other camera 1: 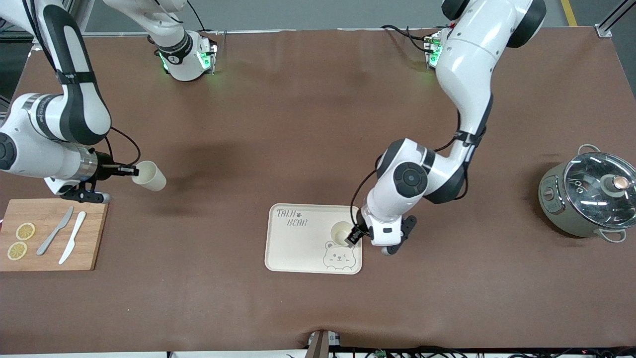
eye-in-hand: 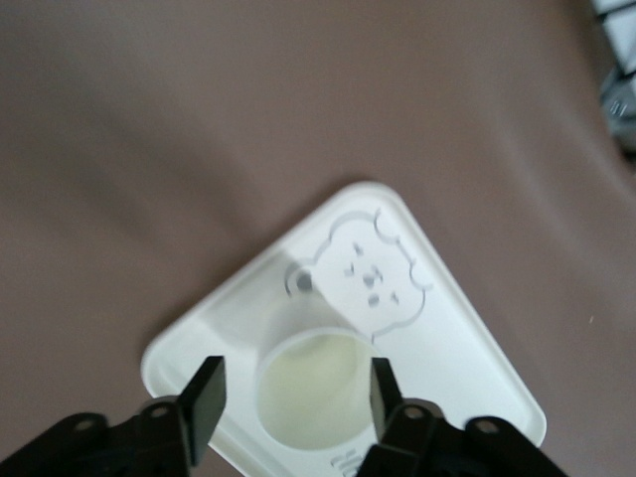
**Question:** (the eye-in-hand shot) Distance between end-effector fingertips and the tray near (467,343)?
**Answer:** Approx. 7.9 inches.

